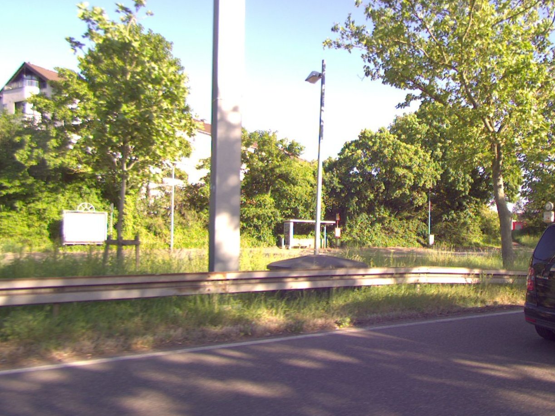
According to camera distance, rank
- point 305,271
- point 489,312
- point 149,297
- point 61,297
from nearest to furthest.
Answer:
point 489,312 < point 61,297 < point 149,297 < point 305,271

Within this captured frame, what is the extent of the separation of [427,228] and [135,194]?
27.6 meters

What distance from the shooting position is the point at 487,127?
42.4ft

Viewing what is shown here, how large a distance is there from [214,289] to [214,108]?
2780mm

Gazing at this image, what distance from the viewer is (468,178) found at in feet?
132

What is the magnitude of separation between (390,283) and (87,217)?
27.6 metres

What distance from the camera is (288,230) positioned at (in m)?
37.0

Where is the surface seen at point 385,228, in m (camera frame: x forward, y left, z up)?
(43.69, -10.78, -1.99)

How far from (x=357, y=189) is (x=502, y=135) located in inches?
1062

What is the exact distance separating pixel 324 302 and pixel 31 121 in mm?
37969

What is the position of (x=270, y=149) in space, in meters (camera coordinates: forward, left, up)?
(37.05, 0.47, 4.53)

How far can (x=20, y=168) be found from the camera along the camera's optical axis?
33.9m

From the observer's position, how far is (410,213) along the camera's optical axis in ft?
141

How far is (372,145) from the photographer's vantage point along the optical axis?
37659mm

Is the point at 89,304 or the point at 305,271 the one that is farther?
the point at 305,271

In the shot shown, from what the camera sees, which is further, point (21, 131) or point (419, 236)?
point (419, 236)

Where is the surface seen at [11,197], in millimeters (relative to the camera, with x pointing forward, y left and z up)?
(33359, 17994, 629)

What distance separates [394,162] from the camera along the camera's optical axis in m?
36.5

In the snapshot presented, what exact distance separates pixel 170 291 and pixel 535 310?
4.68m

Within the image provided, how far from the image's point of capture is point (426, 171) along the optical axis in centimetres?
3729

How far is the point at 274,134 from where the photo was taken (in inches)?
1548

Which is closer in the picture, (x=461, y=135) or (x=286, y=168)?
(x=461, y=135)

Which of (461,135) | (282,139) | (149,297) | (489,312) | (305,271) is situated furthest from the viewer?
(282,139)
